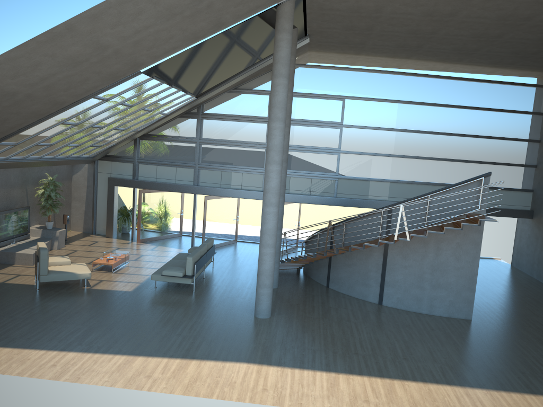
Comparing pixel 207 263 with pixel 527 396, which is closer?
pixel 527 396

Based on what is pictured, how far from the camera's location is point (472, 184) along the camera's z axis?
11168 millimetres

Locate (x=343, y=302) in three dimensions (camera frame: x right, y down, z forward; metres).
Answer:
(1.85, 2.56, 12.11)

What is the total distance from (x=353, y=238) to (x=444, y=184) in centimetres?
591

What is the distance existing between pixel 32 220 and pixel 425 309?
501 inches

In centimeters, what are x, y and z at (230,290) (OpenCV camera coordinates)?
(-108, 230, 1246)

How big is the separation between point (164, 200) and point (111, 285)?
6.30 m

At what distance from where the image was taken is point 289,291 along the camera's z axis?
12713mm

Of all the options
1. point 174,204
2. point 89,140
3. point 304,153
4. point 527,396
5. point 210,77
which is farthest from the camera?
point 174,204

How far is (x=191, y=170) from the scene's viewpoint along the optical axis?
16921mm

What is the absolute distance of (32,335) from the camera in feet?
29.0

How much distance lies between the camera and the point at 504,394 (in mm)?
7928

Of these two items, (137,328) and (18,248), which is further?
(18,248)

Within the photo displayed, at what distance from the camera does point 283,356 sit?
8.71 m

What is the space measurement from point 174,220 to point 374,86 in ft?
29.7

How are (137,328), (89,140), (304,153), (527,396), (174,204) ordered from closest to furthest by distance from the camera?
(527,396) < (137,328) < (89,140) < (304,153) < (174,204)

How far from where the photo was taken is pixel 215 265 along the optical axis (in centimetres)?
1489

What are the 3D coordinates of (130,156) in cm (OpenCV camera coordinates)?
(-522, -174, 1745)

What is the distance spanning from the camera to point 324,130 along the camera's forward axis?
16.3m

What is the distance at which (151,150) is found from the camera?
17190 mm

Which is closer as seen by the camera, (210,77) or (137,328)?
(137,328)

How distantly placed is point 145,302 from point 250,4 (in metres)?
6.97

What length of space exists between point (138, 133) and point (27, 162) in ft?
12.9
